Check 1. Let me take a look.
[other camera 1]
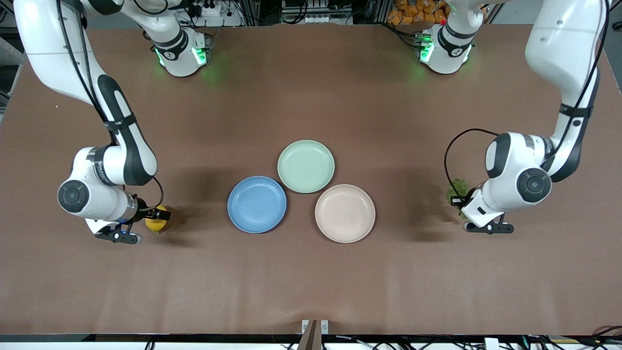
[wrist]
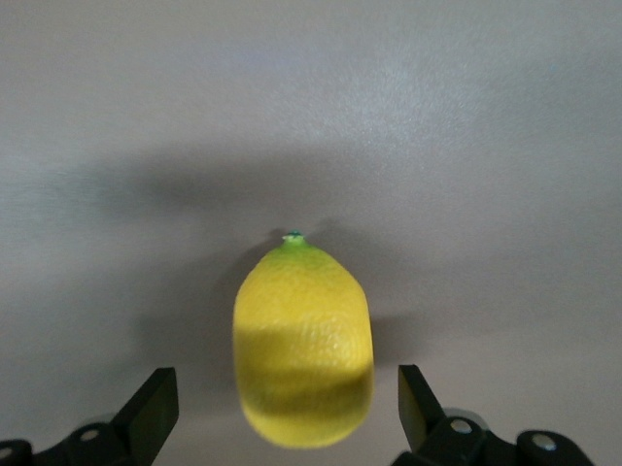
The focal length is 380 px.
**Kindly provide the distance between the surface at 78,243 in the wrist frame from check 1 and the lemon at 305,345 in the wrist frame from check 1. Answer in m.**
It comes to 0.127 m.

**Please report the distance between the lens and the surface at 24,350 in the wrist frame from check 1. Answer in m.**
Somewhere near 0.197 m.

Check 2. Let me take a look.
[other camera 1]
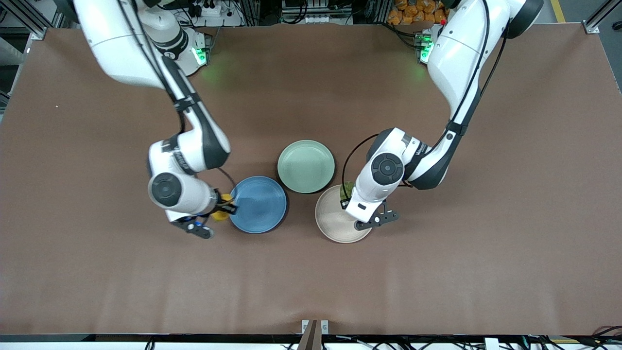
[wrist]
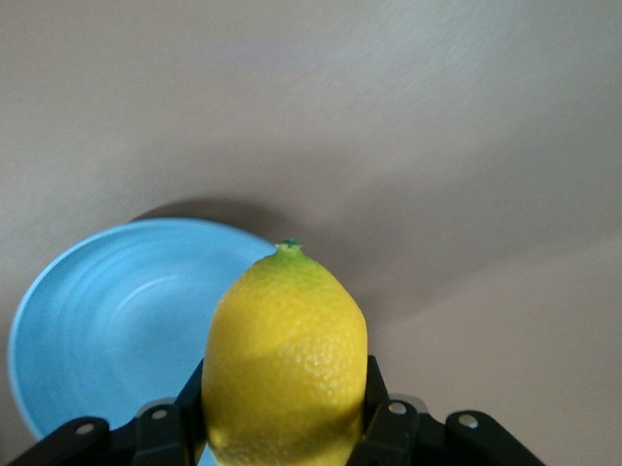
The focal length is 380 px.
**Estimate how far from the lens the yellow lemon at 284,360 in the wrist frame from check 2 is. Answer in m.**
It's 0.108 m away.

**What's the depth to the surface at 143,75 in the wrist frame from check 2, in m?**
Roughly 0.198 m from the viewpoint.

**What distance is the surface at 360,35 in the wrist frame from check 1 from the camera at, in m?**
Depth: 0.163 m.

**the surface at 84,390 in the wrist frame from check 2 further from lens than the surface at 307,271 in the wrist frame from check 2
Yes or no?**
yes

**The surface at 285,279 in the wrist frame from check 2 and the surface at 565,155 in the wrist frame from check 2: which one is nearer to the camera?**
It's the surface at 285,279 in the wrist frame from check 2.

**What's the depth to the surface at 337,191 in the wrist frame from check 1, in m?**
0.179 m from the camera.

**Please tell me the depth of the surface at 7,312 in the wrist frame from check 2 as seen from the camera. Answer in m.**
I'd say 0.241 m.

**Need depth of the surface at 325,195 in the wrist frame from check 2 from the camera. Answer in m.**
The depth is 0.218 m.

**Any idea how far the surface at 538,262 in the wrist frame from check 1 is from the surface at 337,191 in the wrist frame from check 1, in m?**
Just about 0.109 m.

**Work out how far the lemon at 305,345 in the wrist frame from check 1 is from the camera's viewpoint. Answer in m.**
Roughly 0.136 m from the viewpoint.

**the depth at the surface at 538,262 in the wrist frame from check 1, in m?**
About 0.189 m from the camera.

